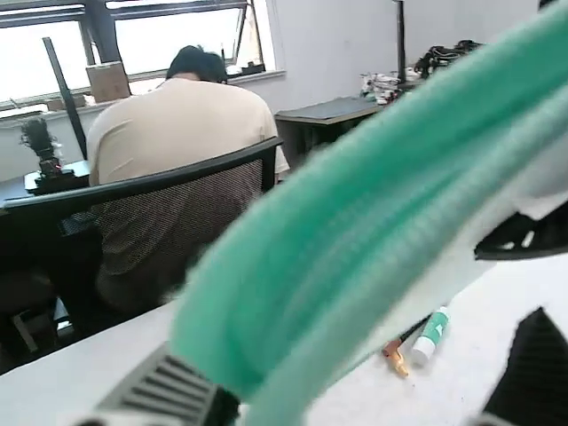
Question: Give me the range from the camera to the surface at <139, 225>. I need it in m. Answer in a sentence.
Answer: In camera coordinates, the surface at <139, 225> has a depth of 0.726 m.

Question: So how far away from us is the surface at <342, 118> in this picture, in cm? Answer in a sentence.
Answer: The depth of the surface at <342, 118> is 192.1 cm.

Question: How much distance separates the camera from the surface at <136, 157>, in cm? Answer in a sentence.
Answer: The surface at <136, 157> sits 84.6 cm from the camera.

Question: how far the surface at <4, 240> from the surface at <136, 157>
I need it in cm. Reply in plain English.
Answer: Straight-line distance, the surface at <4, 240> to the surface at <136, 157>: 68.9 cm.

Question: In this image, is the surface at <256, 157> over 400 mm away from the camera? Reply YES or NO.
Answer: YES.

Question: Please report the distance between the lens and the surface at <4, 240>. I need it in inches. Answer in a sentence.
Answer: The surface at <4, 240> has a depth from the camera of 48.2 in.

